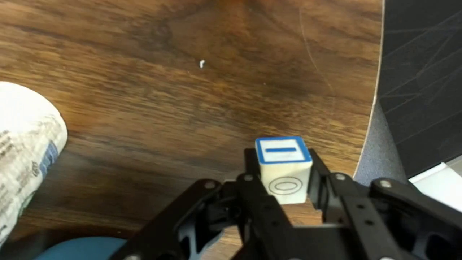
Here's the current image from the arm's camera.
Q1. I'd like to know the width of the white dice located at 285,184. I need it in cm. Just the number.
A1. 2.8

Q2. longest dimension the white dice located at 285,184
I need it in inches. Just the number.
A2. 1.5

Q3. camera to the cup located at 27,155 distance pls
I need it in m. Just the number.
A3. 0.135

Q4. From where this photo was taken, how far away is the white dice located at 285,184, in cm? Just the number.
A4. 14.7

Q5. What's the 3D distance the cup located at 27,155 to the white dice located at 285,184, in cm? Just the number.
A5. 13.5

